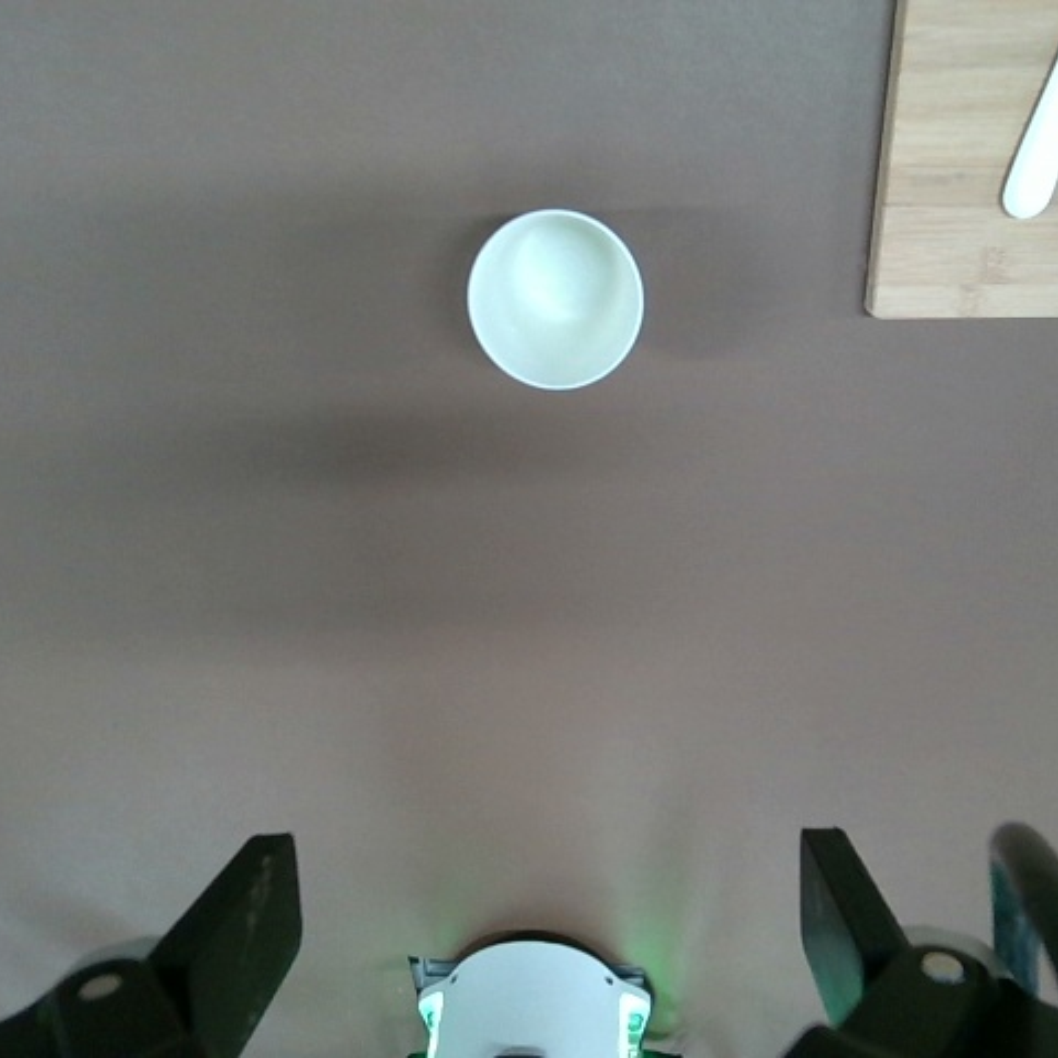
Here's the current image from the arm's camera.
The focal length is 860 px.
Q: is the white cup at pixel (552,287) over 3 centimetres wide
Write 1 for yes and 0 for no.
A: 1
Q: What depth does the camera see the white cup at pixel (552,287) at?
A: That's 39.2 centimetres.
